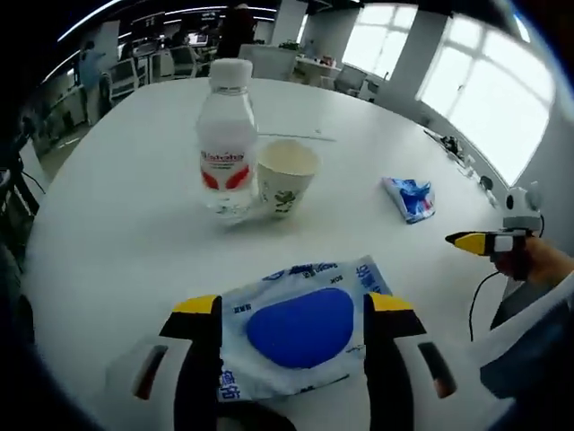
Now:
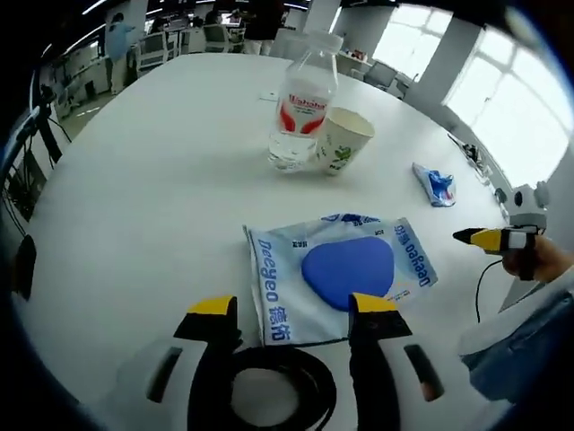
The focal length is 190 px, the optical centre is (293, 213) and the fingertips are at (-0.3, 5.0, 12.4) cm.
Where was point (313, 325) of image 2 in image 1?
[262, 384]
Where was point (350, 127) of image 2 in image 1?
[285, 170]
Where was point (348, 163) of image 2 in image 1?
[296, 203]
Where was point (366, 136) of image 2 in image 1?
[306, 176]
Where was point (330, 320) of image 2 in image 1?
[280, 379]
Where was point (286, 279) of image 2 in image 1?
[230, 345]
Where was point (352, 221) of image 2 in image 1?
[302, 272]
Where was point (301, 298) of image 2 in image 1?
[248, 361]
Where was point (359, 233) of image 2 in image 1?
[311, 285]
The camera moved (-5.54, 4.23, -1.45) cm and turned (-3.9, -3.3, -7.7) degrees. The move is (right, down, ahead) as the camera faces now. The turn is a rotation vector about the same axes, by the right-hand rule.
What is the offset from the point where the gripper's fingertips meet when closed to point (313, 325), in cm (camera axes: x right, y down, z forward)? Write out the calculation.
Match in image 1: (262, 384)
Lens distortion: too large to triangulate
Depth by eye ≈ 13.7 cm
Right of the camera ≈ 1.7 cm
Down from the camera ≈ 9.2 cm
From the fingertips = (right, down, depth) - fingertips = (1.7, 9.2, 13.7) - (-0.3, 5.0, 12.4) = (2.0, 4.2, 1.3) cm
Would closing now pinch that exact spot? no
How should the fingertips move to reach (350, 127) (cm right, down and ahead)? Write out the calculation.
Match in image 1: (285, 170)
Lens distortion: too large to triangulate
Depth by eye ≈ 22.6 cm
Right of the camera ≈ 7.6 cm
Down from the camera ≈ -11.4 cm
From the fingertips = (right, down, depth) - fingertips = (7.6, -11.4, 22.6) - (-0.3, 5.0, 12.4) = (7.9, -16.4, 10.2) cm
Would closing now pinch that exact spot? no
